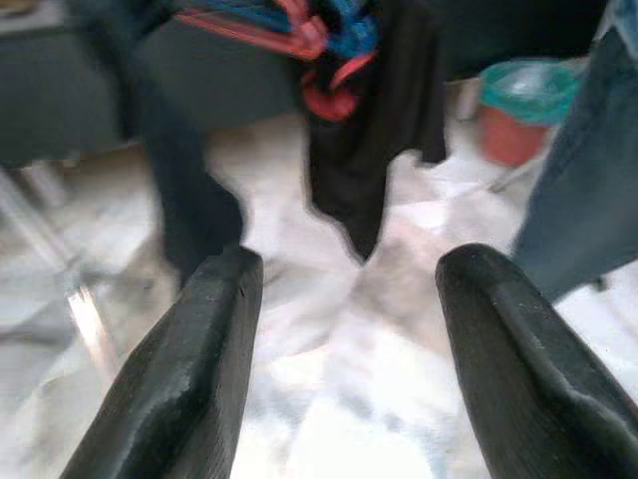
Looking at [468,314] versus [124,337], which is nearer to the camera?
[468,314]

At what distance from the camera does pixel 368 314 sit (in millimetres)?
894

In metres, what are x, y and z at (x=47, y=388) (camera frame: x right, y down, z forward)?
(-0.557, 0.311, 0.826)

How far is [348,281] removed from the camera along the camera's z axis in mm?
957

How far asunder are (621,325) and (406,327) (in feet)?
1.514

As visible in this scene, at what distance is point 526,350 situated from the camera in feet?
0.202

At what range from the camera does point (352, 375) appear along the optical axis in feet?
2.643

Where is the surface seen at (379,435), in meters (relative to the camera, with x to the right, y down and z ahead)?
(0.111, 0.359, 0.727)

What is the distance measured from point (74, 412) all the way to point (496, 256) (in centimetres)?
94.1

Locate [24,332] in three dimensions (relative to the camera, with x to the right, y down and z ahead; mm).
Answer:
(-617, 199, 843)

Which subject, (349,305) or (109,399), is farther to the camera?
(349,305)

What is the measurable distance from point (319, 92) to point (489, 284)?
0.496 metres

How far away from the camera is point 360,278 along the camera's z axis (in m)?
0.962

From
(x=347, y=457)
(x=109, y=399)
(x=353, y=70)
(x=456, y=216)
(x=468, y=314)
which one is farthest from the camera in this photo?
(x=456, y=216)

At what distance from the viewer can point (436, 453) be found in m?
0.701

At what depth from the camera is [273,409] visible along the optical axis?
77.1cm

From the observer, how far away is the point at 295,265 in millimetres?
1002

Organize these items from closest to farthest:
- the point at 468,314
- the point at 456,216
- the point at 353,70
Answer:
the point at 468,314 → the point at 353,70 → the point at 456,216

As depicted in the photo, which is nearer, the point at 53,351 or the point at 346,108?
the point at 346,108

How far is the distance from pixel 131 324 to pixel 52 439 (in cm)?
25.4

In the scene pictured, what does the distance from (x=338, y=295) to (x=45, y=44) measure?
85.5 cm

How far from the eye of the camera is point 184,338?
0.061 m

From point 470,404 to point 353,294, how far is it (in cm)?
85.6
